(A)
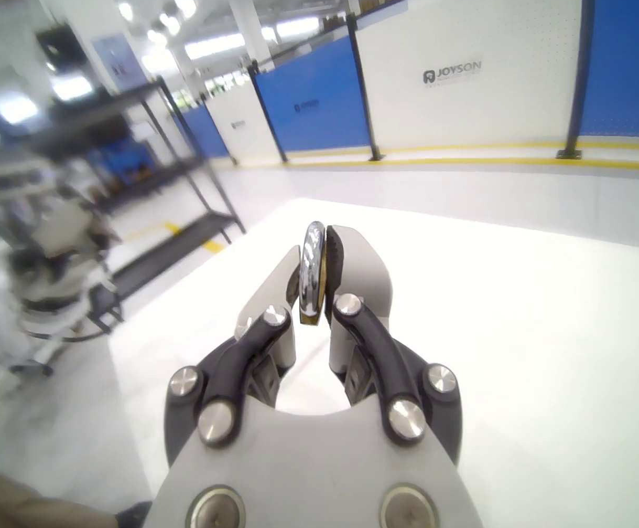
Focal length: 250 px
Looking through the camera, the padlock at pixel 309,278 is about 0.11 m away.
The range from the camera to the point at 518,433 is 0.22 m.
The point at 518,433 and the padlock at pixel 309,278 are 0.26 m apart.
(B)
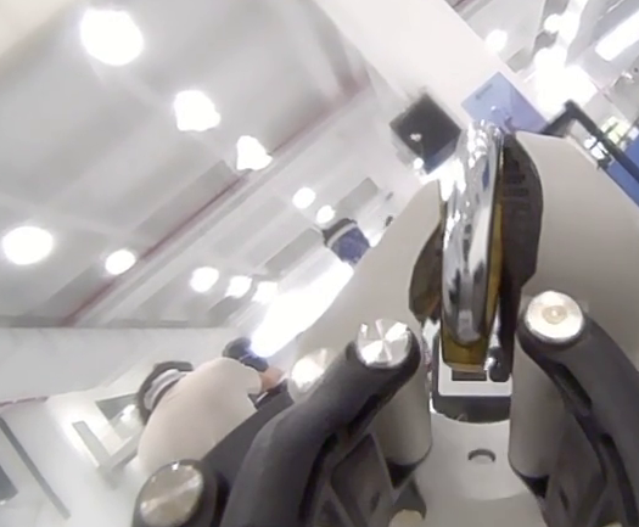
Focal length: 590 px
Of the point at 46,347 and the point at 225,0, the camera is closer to the point at 225,0.
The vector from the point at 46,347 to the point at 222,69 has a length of 3.00 m.
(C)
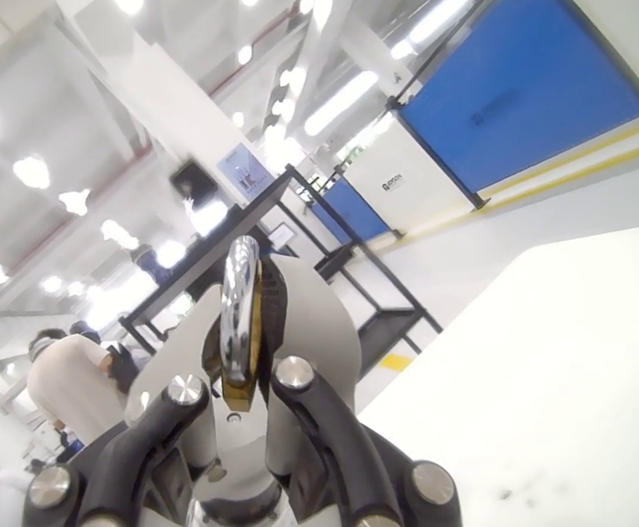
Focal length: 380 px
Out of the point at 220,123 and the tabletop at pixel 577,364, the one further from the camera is the point at 220,123.
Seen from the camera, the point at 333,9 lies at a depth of 5.11 m.
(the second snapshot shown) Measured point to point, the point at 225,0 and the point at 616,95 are 3.68 m apart.
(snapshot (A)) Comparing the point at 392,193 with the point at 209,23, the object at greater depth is the point at 209,23.
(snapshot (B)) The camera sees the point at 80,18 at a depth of 3.71 m.
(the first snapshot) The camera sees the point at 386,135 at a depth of 2.29 m.
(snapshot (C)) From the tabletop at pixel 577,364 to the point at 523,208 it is 2.49 m.
